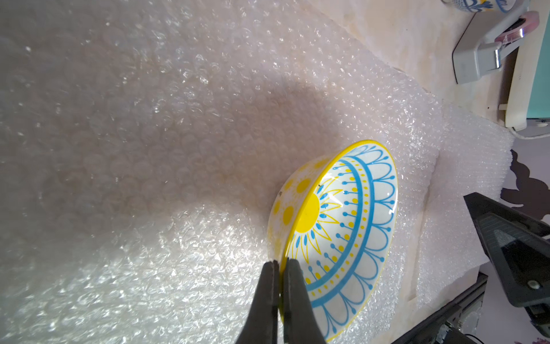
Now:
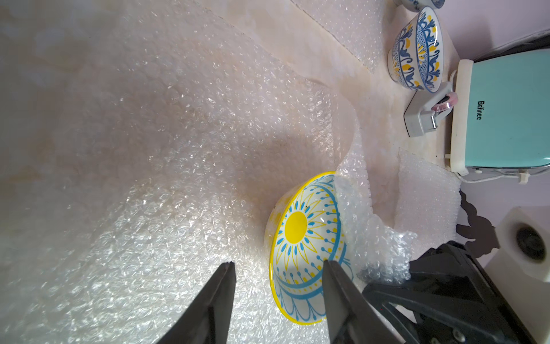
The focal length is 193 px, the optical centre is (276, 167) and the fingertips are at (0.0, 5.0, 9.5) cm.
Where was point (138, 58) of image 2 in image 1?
out of view
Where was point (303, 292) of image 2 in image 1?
[318, 295]
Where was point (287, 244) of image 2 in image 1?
[296, 234]
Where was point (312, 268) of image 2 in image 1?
[326, 260]
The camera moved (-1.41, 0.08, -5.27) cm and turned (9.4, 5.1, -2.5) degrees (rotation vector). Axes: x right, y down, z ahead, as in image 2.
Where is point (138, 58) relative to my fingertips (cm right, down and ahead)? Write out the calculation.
Same point in image 1: out of view, so can't triangulate
Estimated depth: about 13.2 cm
Right of the camera: about -9.5 cm
Down from the camera: about -7.0 cm
From the fingertips = (right, down, depth) - fingertips = (-9.5, -7.0, 13.2) - (0.0, 5.0, 9.5) = (-9.5, -12.0, 3.7) cm
Between the fingers? no
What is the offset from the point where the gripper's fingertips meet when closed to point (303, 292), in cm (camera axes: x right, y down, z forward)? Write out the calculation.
Same point in image 1: (318, 295)
Lens distortion: small
Without the rotation = (318, 295) rotated by (-9.4, -5.1, 2.5) degrees = (298, 346)
Disparity in y = 346 - 292 = 54 px
Pixels from centre = 346 - 167 = 179 px
Depth = (focal length * move down - pixels from centre * move ahead) / disparity = (193 * 0.08 - 179 * (-5.27)) / 54 = (15.44 - (-943.33)) / 54 = 958.77 / 54 = 17.8 cm
Right of the camera: about 2.5 cm
Down from the camera: about 10.9 cm
From the fingertips = (right, down, depth) - fingertips = (2.5, 10.9, 17.8) - (0.0, 5.0, 9.5) = (2.5, 5.9, 8.3) cm
Between the fingers? no
